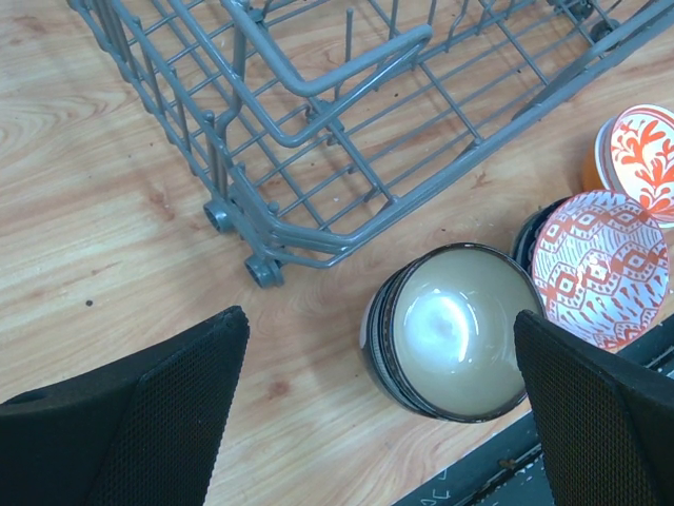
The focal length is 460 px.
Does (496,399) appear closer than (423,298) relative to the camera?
Yes

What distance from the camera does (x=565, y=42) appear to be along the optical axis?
19.56 inches

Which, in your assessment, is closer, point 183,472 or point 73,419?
point 73,419

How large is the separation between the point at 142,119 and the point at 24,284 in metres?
0.151

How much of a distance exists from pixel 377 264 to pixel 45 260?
245mm

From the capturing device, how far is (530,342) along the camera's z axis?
126 millimetres

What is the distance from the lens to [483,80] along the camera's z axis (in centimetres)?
45.8

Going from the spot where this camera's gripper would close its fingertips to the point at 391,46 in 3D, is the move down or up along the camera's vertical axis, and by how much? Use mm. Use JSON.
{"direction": "up", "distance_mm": 92}

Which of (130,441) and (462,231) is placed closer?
(130,441)

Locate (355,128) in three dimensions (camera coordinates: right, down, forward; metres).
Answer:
(0.016, -0.104, 0.381)

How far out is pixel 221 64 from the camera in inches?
7.24

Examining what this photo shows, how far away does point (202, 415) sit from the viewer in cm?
11.5

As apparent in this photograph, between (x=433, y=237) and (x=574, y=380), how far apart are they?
1.015 ft

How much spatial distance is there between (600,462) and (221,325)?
97mm

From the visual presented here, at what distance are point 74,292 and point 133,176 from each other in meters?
0.097

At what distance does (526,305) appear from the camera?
0.296m

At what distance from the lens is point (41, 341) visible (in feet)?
1.073

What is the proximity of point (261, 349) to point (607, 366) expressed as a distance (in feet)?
0.948

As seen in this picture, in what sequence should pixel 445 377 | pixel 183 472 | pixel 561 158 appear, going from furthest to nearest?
pixel 561 158 → pixel 445 377 → pixel 183 472

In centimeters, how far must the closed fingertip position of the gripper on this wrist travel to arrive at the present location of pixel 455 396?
17.2

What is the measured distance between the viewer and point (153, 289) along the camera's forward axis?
349mm

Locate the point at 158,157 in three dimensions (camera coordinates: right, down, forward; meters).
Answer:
(-0.141, -0.076, 0.377)

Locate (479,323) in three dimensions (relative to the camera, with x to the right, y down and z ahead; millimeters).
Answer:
(103, 51, 320)

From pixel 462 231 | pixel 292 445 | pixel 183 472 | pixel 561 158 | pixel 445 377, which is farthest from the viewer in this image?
pixel 561 158

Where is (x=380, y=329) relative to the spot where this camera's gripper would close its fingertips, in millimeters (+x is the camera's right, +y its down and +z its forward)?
(14, 28, 134)

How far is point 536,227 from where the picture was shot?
1.066ft

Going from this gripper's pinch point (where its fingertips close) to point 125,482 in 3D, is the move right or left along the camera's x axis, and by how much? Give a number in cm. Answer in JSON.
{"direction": "left", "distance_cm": 5.1}
